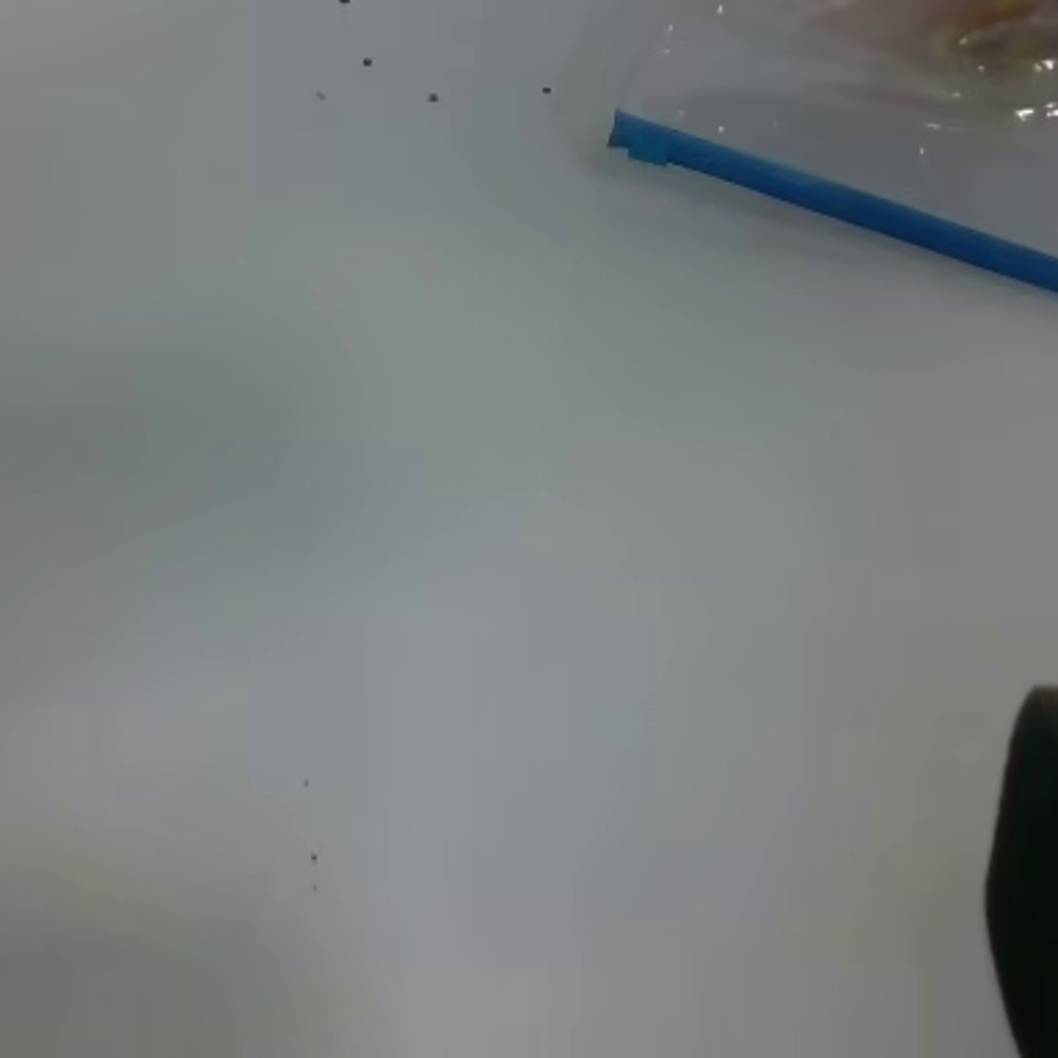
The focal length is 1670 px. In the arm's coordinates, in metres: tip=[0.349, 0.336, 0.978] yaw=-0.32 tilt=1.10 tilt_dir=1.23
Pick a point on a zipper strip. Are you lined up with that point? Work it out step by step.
Zipper strip: at (924, 230)
Where the gripper would land if it went straight down: below the image
Offset right in the image ≈ 0.146 m
Offset up in the image ≈ 0.288 m
Image right, in the arm's axes = (cos(yaw), sin(yaw)) = (cos(-0.32), sin(-0.32)) = (0.949, -0.315)
Image up, in the arm's axes = (-sin(yaw), cos(yaw)) = (0.315, 0.949)
Move = offset right * image right + offset up * image up = 0.146 * (0.949, -0.315) + 0.288 * (0.315, 0.949) = (0.229, 0.227) m
Target = tip + move = (0.349, 0.336) + (0.229, 0.227) = (0.578, 0.563) m
Distance to move = sqrt(0.229^2 + 0.227^2) = 0.322 m
Lined up (within 0.02 m)? 0.322 >= 0.02, so no
